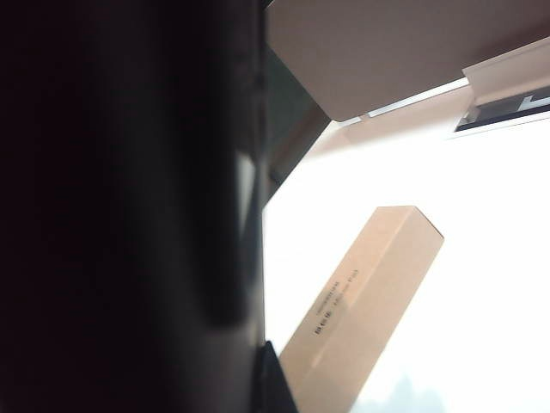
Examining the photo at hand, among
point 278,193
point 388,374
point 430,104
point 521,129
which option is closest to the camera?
point 388,374

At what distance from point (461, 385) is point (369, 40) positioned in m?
0.627

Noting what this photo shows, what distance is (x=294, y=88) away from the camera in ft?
8.772

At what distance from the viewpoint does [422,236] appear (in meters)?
0.471

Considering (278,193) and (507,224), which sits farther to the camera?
(278,193)

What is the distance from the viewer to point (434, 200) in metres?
0.556

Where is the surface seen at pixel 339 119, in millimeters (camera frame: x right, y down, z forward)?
(158, -226, 1027)

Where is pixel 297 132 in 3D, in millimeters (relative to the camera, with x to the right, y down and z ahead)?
(122, -501, 2676)

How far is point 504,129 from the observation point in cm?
55.7

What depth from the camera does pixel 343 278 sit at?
0.463 metres

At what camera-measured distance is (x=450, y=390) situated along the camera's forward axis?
1.145ft

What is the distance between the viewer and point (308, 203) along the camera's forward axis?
2.821ft

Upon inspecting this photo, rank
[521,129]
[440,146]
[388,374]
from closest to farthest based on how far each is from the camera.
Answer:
1. [388,374]
2. [521,129]
3. [440,146]

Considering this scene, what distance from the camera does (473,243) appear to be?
44.9cm

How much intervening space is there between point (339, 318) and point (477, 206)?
0.229m

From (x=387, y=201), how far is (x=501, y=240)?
0.230m

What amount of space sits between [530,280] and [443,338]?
9.9cm

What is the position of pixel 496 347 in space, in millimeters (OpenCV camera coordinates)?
(191, 125, 347)

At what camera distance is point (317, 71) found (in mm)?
918

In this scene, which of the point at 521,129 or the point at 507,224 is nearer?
the point at 507,224

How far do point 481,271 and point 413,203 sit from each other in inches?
7.28

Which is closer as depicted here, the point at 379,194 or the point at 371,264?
the point at 371,264

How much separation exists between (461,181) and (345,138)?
47.0 centimetres
